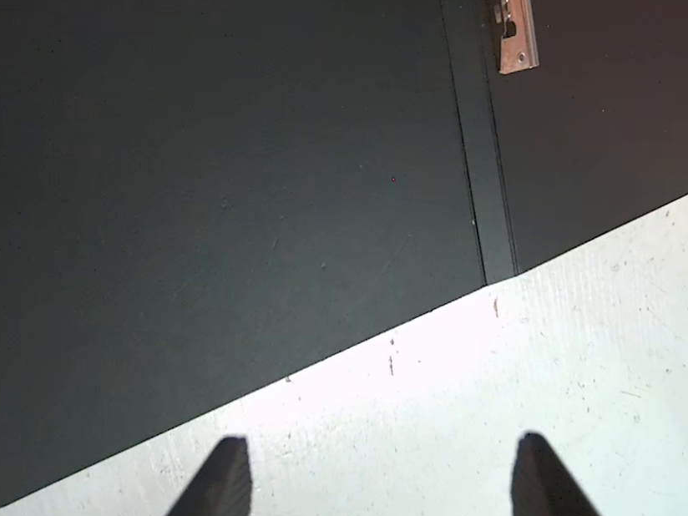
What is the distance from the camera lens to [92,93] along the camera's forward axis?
21.4 cm

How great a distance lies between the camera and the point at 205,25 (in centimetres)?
22.4

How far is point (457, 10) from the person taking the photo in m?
0.27

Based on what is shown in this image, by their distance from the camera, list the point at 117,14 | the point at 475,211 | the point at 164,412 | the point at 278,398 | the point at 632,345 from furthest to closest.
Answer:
the point at 632,345
the point at 475,211
the point at 278,398
the point at 164,412
the point at 117,14

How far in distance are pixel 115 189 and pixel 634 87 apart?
0.30m

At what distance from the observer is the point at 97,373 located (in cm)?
23.9

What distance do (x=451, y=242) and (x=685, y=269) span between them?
19.8cm

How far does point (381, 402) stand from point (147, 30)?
19.8 centimetres

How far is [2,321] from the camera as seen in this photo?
0.725 ft

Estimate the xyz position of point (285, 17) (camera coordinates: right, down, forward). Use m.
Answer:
(-0.025, -0.100, 0.236)

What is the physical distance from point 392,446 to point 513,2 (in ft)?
0.74

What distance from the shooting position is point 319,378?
0.923 feet

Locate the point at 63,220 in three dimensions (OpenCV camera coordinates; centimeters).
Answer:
(-10.7, -1.5, 22.1)

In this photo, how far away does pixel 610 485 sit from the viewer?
0.39 metres

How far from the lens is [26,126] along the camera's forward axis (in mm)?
208

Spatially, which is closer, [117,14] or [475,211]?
[117,14]

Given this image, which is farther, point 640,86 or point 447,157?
point 640,86

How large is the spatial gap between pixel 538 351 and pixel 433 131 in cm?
14.3

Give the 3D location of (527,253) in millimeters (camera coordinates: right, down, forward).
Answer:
(105, -5, 317)

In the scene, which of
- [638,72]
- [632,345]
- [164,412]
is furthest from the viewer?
[632,345]

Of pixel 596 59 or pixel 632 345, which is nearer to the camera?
pixel 596 59

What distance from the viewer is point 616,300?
357 mm

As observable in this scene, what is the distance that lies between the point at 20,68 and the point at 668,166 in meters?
0.36
